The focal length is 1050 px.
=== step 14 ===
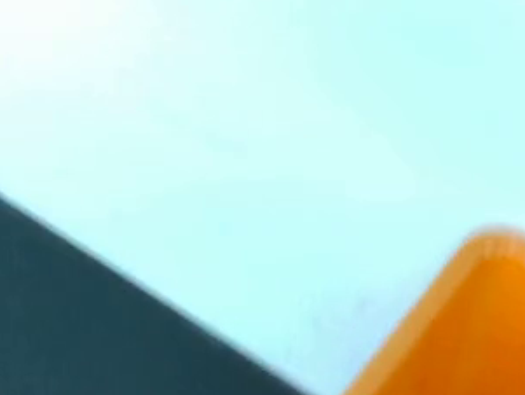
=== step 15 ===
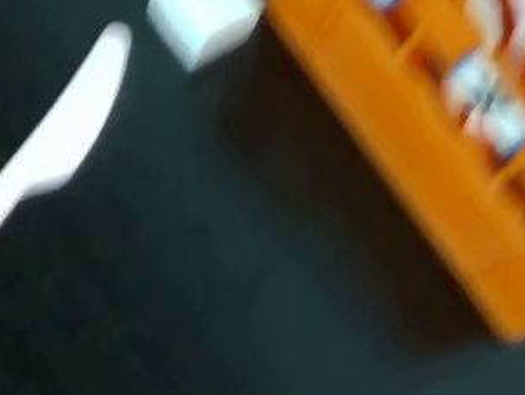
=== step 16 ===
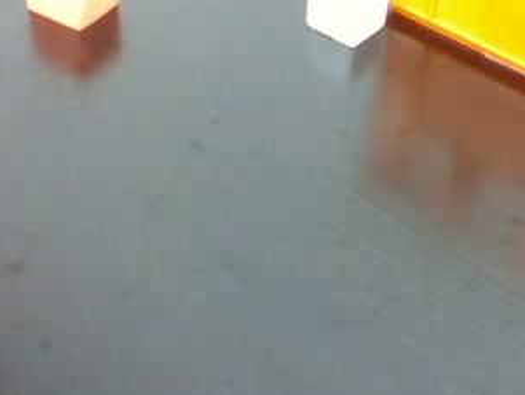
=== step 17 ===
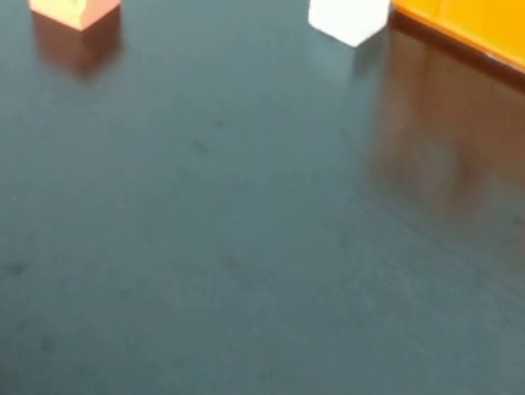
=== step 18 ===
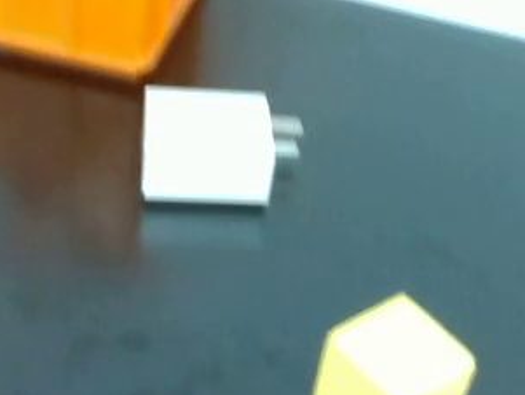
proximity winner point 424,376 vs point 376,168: point 424,376
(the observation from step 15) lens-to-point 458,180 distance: 43.0 cm
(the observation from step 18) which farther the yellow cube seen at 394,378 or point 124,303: point 124,303
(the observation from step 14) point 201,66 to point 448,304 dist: 11.9 cm
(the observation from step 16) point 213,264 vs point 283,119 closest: point 213,264
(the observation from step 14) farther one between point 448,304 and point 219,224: point 219,224
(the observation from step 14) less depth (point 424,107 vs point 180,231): point 424,107
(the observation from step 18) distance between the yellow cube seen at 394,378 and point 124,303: 11.2 cm
